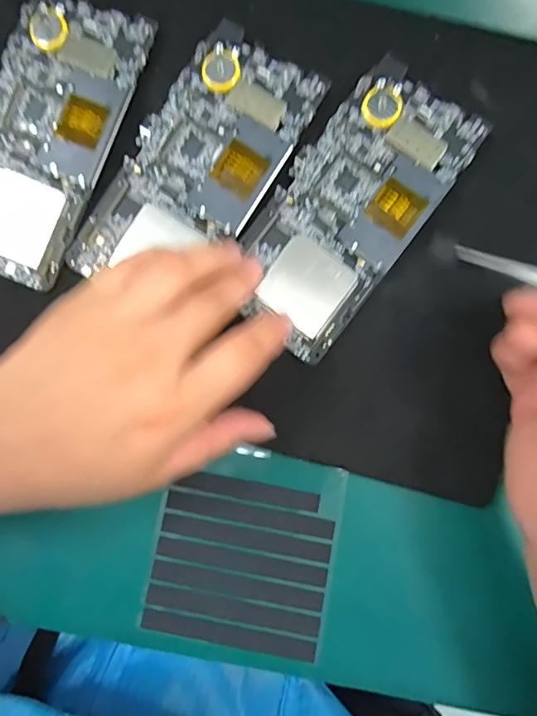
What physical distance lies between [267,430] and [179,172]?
0.146 metres

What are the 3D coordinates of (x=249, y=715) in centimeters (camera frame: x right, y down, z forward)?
(-1.1, 21.7, 28.3)

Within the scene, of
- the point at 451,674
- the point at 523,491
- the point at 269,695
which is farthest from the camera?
the point at 269,695

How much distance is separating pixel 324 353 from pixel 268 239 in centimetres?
6.8

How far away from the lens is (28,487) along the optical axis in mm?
182

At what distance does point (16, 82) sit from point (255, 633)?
1.055 feet

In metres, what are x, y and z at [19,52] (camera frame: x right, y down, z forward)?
(-0.135, -0.166, 0.253)

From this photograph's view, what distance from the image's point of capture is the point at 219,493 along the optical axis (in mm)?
255

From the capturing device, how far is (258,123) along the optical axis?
0.245m

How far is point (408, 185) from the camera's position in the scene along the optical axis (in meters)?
0.242

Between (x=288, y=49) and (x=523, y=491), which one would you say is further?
(x=288, y=49)

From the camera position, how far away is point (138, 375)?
178 mm

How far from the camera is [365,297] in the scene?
0.814 ft

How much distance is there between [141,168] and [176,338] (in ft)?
0.381

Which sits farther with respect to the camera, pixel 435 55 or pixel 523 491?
pixel 435 55

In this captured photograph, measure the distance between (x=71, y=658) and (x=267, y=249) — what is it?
0.920ft

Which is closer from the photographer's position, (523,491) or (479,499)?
(523,491)

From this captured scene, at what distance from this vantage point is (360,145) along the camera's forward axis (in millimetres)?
247

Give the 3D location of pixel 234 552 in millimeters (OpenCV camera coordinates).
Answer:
(-18, 105, 251)

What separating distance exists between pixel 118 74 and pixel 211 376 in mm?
181

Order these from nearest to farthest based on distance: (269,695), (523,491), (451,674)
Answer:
(523,491)
(451,674)
(269,695)

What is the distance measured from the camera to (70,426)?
17.6cm

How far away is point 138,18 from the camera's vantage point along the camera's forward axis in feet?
0.818
